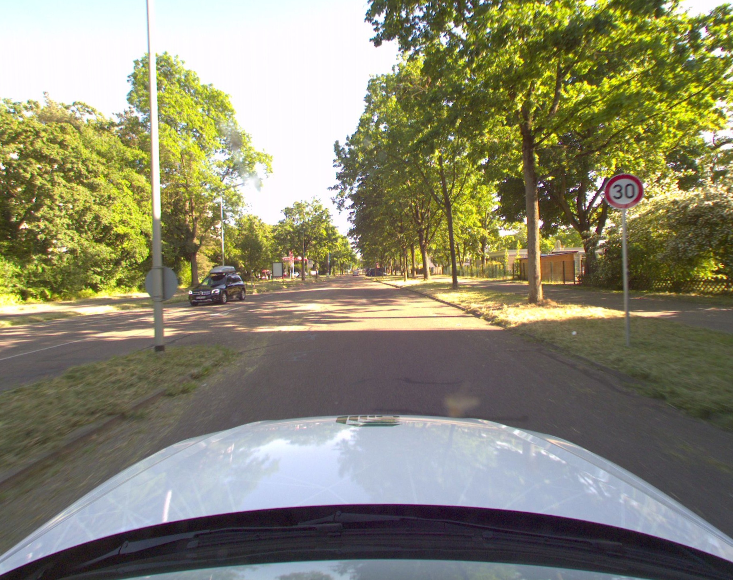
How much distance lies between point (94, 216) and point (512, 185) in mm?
27508

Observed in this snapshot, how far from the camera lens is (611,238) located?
62.6 feet

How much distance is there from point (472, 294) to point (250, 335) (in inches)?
490

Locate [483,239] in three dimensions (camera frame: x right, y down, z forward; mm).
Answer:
(14858, -6366, 49479)

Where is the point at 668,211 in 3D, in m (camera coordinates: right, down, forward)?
(11.42, -2.94, 14.69)

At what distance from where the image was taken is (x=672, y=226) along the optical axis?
44.2 ft

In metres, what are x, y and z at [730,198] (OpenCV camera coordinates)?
(11.22, -2.80, 11.99)

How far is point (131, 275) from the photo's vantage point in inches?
1287

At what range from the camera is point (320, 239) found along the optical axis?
207ft

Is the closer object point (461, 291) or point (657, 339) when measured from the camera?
point (657, 339)

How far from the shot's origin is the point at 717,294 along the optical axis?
14.2 metres

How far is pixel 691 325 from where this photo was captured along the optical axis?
320 inches

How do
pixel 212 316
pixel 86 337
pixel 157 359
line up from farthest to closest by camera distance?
pixel 212 316 > pixel 86 337 > pixel 157 359

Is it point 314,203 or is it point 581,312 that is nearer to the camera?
point 581,312

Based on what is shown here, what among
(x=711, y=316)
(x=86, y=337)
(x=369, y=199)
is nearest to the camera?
(x=711, y=316)

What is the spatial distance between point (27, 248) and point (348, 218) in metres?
25.8

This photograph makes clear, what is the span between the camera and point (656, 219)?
15339 mm

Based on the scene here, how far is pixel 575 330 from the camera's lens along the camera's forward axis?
8181 millimetres

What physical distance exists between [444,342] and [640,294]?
38.5 ft

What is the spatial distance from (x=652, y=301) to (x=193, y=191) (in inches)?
1440

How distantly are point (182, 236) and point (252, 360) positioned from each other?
118 feet

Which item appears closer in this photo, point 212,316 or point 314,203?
point 212,316

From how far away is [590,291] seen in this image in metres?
18.5
